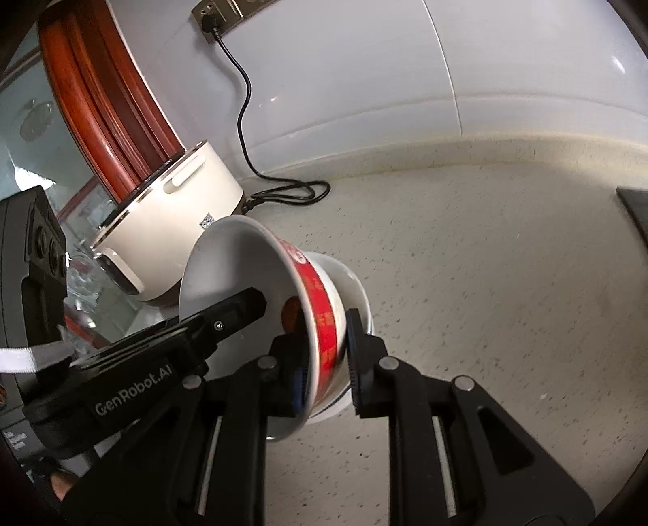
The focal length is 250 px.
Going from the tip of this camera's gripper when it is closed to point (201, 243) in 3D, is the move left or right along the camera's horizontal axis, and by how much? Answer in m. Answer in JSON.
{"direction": "left", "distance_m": 0.074}

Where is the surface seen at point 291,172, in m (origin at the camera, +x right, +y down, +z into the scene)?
(-0.060, -0.142, 0.404)

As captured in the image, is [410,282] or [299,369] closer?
[299,369]

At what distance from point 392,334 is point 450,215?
0.137 metres

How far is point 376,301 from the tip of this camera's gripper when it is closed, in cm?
7.9

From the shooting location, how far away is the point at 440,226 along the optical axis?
225 millimetres

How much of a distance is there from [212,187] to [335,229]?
0.186 m

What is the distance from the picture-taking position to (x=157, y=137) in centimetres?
39.6

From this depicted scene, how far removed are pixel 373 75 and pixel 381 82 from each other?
0.046ft

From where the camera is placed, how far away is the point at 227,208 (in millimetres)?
339

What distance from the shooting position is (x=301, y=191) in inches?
15.43

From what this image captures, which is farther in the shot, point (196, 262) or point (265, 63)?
point (265, 63)

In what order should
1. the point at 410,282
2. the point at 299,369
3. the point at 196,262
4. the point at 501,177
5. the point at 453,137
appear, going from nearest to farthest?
the point at 299,369, the point at 196,262, the point at 410,282, the point at 501,177, the point at 453,137

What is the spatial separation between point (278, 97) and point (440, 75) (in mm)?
229

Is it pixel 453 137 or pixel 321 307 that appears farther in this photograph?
pixel 453 137

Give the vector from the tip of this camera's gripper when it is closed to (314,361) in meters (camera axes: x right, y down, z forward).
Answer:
(-0.005, 0.000, -0.049)

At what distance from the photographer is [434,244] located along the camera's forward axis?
0.700ft

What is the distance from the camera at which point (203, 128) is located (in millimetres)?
400

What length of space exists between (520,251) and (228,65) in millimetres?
454

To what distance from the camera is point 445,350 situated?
0.480 ft

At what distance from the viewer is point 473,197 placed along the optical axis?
23.2 cm

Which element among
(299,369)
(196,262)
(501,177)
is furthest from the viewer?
(501,177)

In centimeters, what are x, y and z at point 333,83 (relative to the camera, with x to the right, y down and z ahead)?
(0.9, -23.0, 27.4)

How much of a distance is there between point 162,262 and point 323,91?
308 mm

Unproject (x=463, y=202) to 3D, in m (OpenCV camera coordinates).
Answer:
(0.145, -0.057, 0.233)

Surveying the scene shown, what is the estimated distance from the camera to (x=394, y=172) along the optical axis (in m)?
0.327

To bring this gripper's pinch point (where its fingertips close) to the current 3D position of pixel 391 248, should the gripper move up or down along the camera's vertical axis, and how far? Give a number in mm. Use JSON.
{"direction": "up", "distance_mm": 44}
